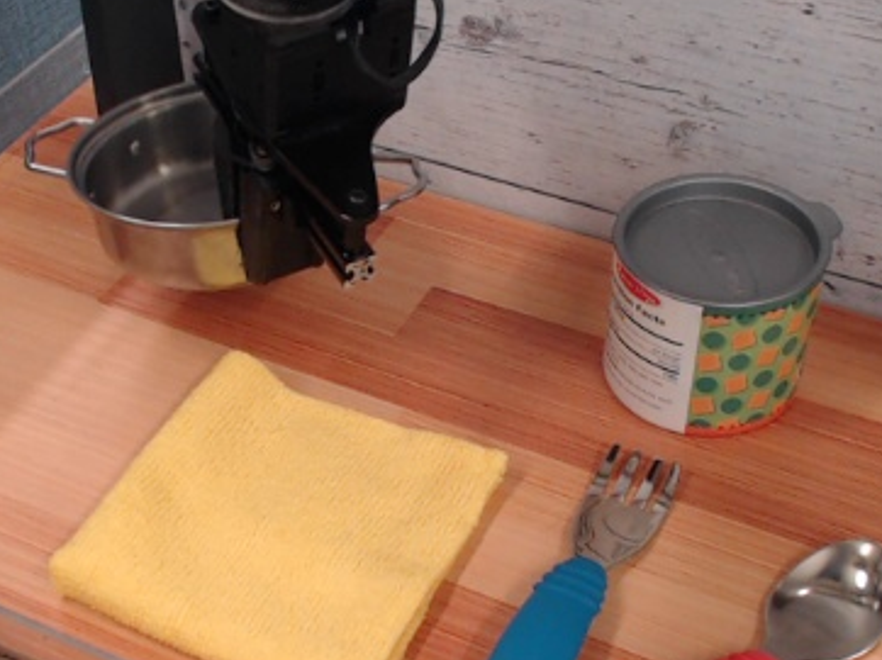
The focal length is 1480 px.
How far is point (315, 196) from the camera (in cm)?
43.7
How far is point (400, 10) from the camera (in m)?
0.412
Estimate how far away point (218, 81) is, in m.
0.463
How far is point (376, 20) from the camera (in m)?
0.410
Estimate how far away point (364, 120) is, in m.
0.431
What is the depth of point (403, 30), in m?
0.418
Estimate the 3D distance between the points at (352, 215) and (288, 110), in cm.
3.7
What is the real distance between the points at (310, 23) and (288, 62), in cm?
1.7
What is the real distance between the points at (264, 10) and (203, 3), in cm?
7.8
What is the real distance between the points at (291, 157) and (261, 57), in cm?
2.9
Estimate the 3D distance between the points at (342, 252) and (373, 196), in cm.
2.0
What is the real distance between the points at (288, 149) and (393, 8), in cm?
4.9
